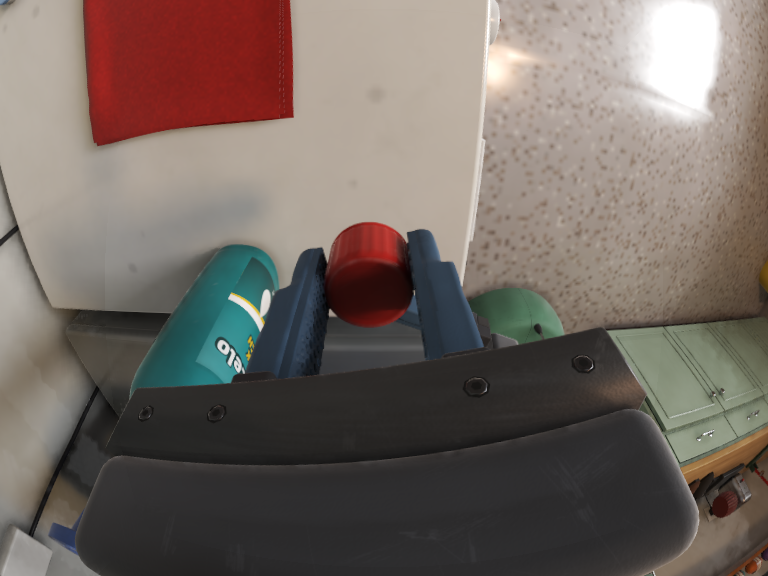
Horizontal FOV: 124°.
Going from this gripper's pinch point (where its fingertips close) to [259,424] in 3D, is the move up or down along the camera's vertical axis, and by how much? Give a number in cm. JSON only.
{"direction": "down", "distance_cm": 3.8}

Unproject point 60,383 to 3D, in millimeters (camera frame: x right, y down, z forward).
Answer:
(-490, 145, 367)

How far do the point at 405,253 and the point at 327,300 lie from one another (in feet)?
0.118

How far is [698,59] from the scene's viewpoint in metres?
0.792

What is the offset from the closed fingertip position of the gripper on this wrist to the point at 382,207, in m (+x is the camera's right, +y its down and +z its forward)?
(0.005, -0.056, 0.144)

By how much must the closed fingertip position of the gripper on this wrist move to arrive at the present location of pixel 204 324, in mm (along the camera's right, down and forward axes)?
(-111, 36, 61)

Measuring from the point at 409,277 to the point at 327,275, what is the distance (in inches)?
1.19

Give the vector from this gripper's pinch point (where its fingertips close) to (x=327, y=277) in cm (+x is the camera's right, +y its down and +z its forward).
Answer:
(-1.4, 0.9, -2.2)

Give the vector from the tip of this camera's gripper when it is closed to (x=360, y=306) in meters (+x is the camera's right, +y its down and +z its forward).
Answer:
(-0.002, 0.020, -0.015)

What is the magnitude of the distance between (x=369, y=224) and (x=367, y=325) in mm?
41

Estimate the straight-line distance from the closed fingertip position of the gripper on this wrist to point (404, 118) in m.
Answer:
0.158

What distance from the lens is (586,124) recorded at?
1.003 meters

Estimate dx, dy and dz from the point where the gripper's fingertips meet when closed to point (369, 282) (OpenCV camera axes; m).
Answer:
(0.001, 0.010, -0.021)

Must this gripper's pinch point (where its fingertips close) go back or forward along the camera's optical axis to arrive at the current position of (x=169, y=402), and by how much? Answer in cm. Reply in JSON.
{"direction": "back", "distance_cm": 8.5}

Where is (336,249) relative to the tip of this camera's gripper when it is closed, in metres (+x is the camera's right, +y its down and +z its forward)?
(-0.012, -0.003, -0.013)

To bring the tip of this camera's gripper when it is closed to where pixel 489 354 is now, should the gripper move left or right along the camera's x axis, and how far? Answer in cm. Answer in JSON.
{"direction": "right", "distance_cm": 2.7}

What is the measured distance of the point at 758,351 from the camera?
119.4cm

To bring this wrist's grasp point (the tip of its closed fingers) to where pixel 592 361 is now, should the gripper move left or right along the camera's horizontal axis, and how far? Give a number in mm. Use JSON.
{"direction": "right", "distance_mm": 45}

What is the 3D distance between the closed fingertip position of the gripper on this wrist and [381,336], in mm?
260

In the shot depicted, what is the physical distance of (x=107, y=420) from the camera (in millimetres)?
469
